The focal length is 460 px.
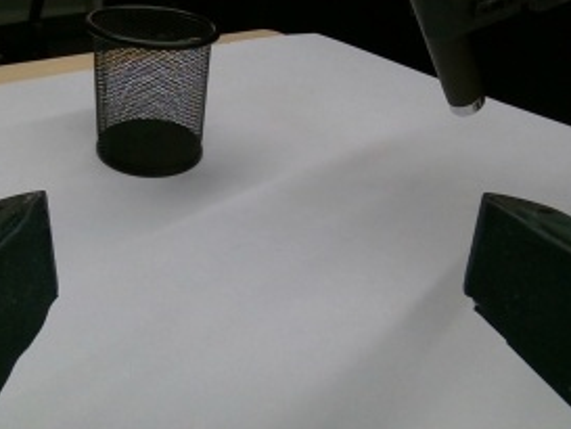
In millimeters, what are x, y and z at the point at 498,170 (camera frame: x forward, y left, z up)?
(439, -193, 40)

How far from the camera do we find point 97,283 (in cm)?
23.5

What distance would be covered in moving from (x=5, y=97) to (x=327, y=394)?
370 millimetres

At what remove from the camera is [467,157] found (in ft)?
1.474

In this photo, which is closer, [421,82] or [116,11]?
[116,11]

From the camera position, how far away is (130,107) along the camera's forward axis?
0.292 m

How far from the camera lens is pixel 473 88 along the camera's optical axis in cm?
25.2

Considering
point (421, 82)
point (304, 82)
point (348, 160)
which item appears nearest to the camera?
point (348, 160)

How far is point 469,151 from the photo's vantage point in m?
0.462

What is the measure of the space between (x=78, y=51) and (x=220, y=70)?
72.4 cm

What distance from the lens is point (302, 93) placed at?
51.1 cm

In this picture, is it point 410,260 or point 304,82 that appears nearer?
point 410,260

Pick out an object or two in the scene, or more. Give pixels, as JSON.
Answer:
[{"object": "mesh pen cup", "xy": [151, 91]}]

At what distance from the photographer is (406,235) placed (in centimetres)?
33.0

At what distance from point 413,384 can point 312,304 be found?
63 mm

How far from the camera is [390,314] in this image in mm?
264

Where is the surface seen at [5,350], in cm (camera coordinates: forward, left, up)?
(6.9, 4.6, -2.2)

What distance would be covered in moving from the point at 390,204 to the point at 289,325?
154 millimetres
